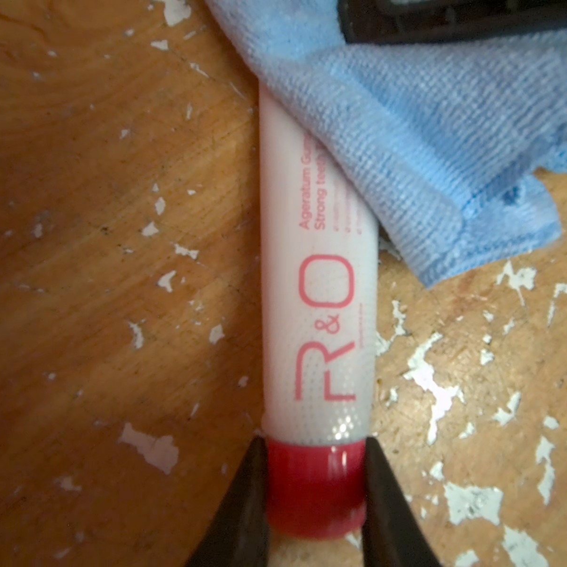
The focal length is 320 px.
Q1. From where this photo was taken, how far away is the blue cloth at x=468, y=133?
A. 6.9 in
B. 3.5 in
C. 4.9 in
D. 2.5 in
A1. B

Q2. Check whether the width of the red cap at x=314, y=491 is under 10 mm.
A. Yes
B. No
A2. B

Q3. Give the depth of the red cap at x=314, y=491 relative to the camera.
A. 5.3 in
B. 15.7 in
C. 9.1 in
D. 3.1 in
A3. D

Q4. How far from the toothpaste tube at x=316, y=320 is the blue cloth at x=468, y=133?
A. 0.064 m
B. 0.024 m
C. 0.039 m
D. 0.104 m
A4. A

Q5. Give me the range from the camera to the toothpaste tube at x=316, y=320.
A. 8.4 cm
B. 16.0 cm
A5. A

